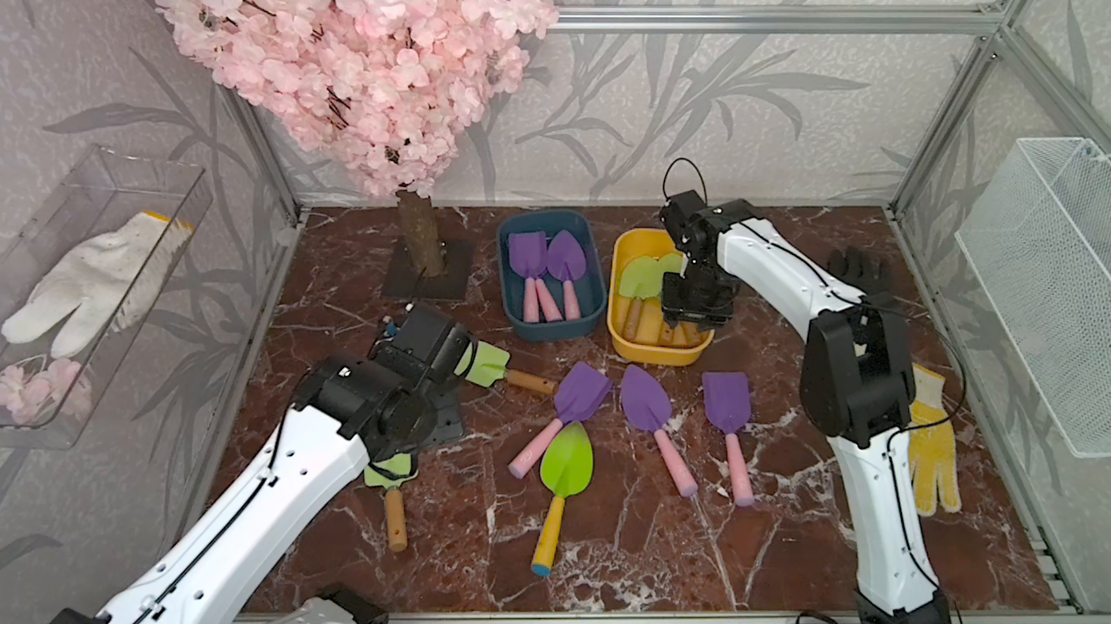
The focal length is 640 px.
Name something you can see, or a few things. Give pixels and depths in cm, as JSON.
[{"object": "purple pointed shovel", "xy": [565, 255], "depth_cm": 113.5}, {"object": "purple shovel pink handle", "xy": [527, 251], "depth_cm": 113.4}, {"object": "purple square shovel", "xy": [534, 271], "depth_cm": 111.6}]
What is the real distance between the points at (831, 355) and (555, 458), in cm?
45.2
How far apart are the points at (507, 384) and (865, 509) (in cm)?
52.6
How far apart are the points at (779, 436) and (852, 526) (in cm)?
26.9
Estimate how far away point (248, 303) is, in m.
1.14
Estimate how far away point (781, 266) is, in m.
0.68
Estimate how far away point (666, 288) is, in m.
0.94
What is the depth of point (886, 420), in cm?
63.6
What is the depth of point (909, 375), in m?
0.62
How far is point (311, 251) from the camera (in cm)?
116.9
